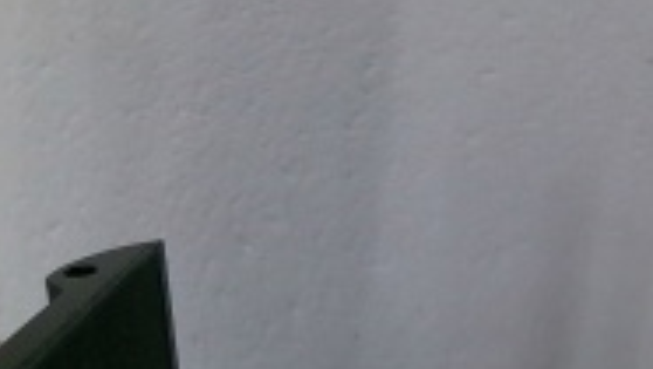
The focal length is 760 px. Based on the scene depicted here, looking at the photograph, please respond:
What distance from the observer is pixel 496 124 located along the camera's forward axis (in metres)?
0.17

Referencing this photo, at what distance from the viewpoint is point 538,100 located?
0.17 m

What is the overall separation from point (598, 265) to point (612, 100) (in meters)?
0.04

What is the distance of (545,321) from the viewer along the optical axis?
0.17 metres

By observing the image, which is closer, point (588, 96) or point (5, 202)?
point (588, 96)

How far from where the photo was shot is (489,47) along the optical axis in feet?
0.56

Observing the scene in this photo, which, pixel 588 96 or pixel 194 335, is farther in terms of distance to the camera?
pixel 194 335

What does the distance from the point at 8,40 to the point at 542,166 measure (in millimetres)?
126

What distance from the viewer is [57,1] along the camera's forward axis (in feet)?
0.61

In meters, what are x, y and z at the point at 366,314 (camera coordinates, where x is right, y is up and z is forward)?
(0.010, -0.031, 0.179)

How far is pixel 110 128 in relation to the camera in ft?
0.61

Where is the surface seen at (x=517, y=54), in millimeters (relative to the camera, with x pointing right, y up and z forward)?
(43, 29, 168)

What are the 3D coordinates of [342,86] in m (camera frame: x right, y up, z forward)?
(0.004, 0.022, 0.176)

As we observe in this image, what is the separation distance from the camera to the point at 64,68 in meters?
0.19

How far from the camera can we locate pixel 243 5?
179 millimetres

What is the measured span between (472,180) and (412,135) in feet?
0.06

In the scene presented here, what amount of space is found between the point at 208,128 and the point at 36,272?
0.06 metres

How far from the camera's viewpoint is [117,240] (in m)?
0.19

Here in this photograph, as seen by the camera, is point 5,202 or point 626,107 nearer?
point 626,107

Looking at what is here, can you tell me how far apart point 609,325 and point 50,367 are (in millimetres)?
130

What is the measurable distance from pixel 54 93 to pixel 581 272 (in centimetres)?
12.9
